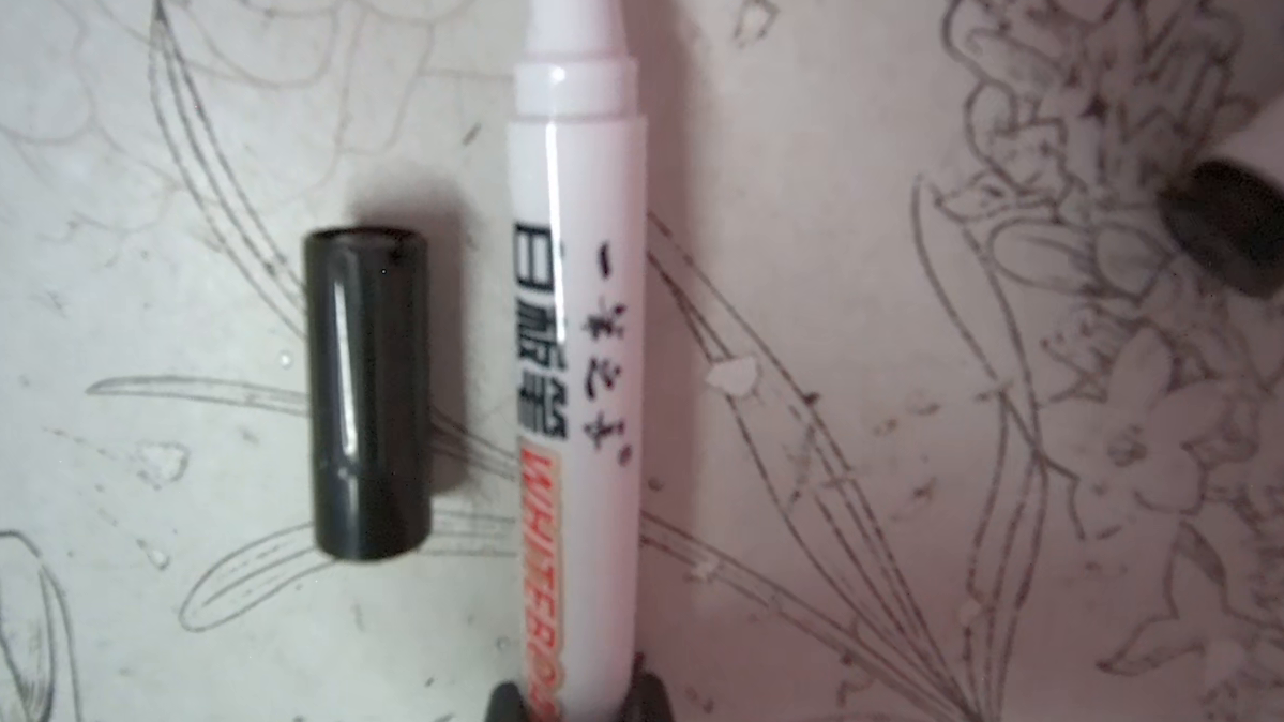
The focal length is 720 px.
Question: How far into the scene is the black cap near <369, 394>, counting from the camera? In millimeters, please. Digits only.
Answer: 80

